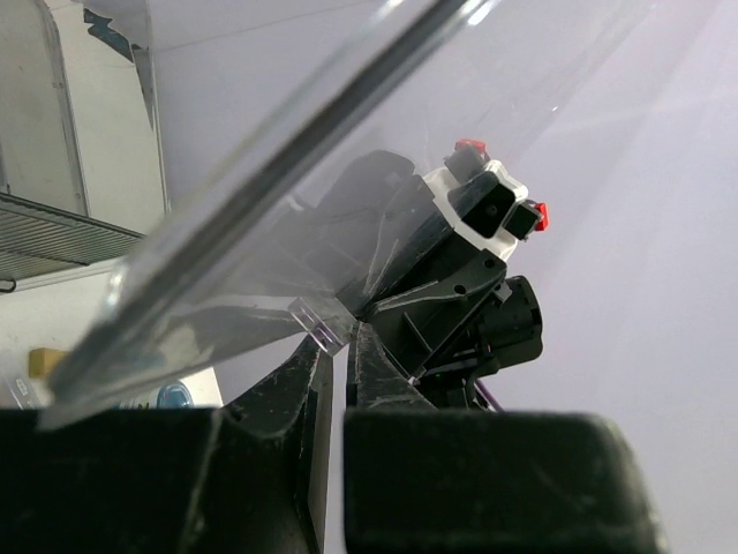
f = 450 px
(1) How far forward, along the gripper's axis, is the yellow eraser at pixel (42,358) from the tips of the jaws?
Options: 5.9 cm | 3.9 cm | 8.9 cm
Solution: 8.9 cm
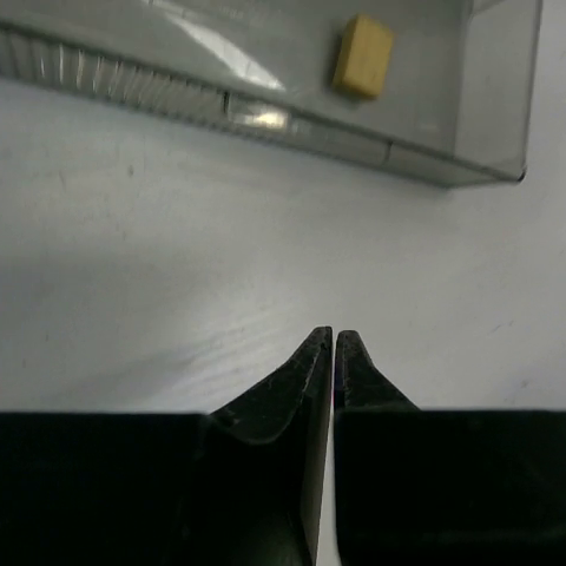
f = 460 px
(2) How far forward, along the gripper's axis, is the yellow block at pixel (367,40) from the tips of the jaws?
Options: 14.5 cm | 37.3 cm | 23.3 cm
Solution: 14.5 cm
